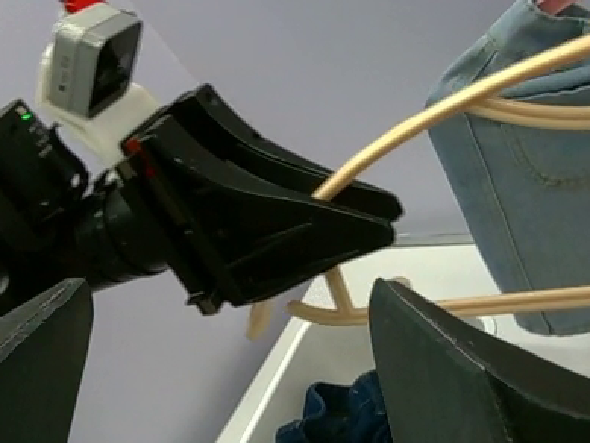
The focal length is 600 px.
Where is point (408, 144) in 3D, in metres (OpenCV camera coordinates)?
(0.183, -0.126, 0.997)

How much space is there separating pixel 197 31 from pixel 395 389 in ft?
3.217

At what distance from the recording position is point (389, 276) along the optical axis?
1085mm

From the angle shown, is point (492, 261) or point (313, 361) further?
point (313, 361)

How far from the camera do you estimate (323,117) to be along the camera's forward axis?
3.402ft

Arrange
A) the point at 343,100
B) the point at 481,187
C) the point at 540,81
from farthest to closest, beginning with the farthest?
the point at 343,100
the point at 481,187
the point at 540,81

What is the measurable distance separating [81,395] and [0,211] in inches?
27.04

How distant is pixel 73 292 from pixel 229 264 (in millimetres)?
156

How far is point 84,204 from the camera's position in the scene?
31.9cm

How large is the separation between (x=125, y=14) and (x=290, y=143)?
862 mm

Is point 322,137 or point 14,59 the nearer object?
point 14,59

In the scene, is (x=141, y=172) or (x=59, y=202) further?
(x=59, y=202)

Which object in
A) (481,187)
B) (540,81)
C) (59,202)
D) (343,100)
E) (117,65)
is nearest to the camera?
(117,65)

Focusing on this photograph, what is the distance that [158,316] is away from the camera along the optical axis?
1012 mm

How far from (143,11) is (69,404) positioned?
40.25 inches

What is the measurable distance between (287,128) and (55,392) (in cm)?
100.4

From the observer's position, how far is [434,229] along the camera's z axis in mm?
1124

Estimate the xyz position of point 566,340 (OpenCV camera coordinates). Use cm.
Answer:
(34.0, 15.0, 79.4)

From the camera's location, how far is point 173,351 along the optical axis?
1028 millimetres

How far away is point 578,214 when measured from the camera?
0.547m

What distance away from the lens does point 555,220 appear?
1.819 feet

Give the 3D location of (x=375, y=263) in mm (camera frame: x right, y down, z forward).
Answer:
(147, 77, 1139)

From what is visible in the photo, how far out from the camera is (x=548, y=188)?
0.539 m
